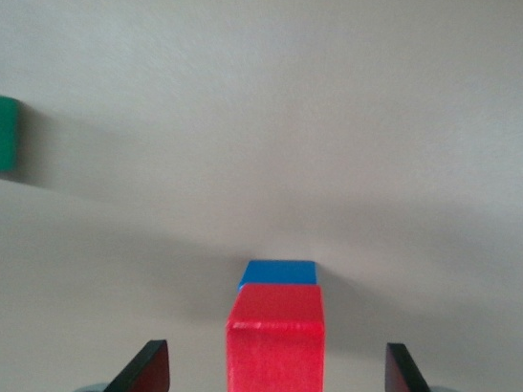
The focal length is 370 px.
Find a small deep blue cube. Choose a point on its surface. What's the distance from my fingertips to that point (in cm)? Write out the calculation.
Where the fingertips would meet: at (281, 352), depth: about 16.4 cm
Small deep blue cube: at (276, 272), depth: about 25.4 cm
Forward = object depth - fingertip depth = 25.4 - 16.4 = 9.0 cm
Right of the fingertips: about -0.9 cm
Down from the fingertips: about -2.3 cm
Total distance = sqrt(forward^2 + right^2 + down^2) = sqrt(9.0^2 + (-0.9)^2 + (-2.3)^2) = 9.3 cm
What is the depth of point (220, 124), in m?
0.25
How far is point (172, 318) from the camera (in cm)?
28.4
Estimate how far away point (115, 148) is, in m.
0.26
